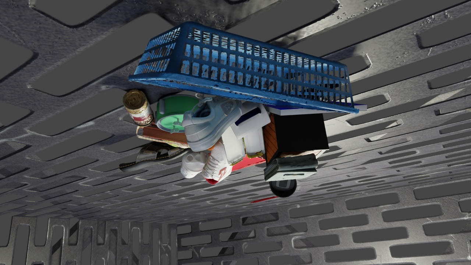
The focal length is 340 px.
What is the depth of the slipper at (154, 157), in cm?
114.9
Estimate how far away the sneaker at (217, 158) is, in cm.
115.3
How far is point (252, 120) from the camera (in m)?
0.823
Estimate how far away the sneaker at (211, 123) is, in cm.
76.9
